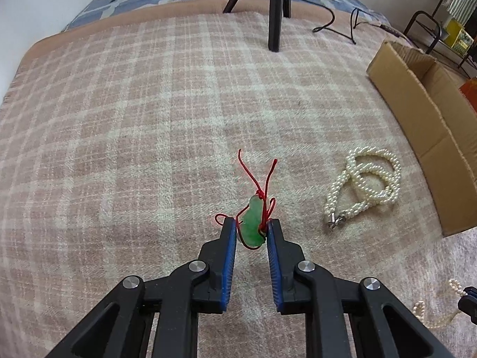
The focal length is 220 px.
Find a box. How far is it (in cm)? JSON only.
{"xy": [427, 125], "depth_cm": 17.5}
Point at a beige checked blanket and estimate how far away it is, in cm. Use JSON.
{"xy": [108, 171], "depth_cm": 15.3}
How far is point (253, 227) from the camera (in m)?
0.12
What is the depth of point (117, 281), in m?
0.12
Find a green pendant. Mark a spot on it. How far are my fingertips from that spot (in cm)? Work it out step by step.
Where the fingertips would meet: pixel (249, 226), depth ≈ 13.1 cm
Green pendant: pixel (250, 223), depth ≈ 11.9 cm
Forward = object depth - fingertip depth = 11.9 - 13.1 = -1.2 cm
Right of the fingertips ≈ 0.0 cm
Down from the fingertips ≈ -0.5 cm
Straight-line distance = √(forward² + right² + down²) = √((-1.2)² + 0.0² + (-0.5)²) = 1.3 cm
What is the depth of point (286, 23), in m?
0.30
